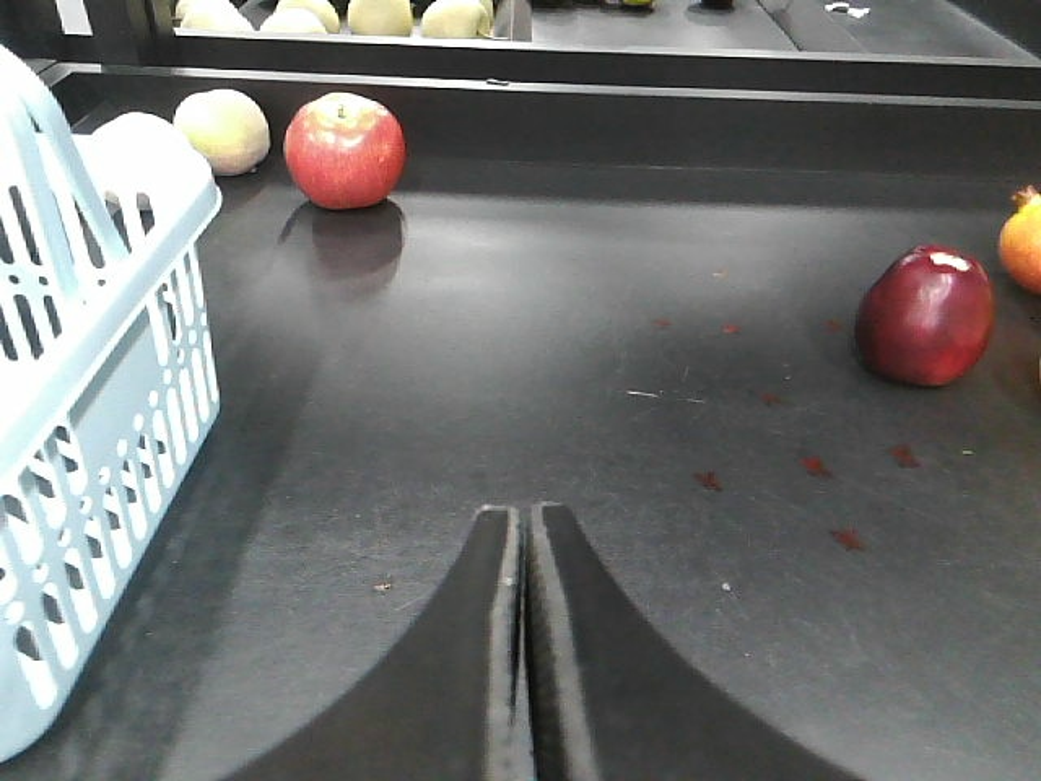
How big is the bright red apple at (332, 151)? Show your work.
Actual size ≈ 10.0 cm
Endpoints: (283, 151), (405, 151)
Size in the image = 405 − 283 = 122 px
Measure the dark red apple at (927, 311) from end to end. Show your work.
Actual size ≈ 8.6 cm
Endpoints: (909, 383), (943, 248)
Size in the image = √((943 − 909)² + (383 − 248)²) = 139 px
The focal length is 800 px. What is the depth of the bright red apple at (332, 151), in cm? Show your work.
Distance = focal length × actual size / size in the image = 800 × 10.0 / 122 = 65.6 cm
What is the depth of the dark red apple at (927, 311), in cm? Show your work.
Distance = focal length × actual size / size in the image = 800 × 8.6 / 139 = 49.5 cm
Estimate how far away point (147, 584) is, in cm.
38.0
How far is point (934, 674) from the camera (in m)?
0.359
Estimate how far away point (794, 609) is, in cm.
38.4
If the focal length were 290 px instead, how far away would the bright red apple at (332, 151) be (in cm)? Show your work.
Distance = focal length × actual size / size in the image = 290 × 10.0 / 122 = 23.8 cm
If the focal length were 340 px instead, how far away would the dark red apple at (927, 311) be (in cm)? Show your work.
Distance = focal length × actual size / size in the image = 340 × 8.6 / 139 = 21.0 cm
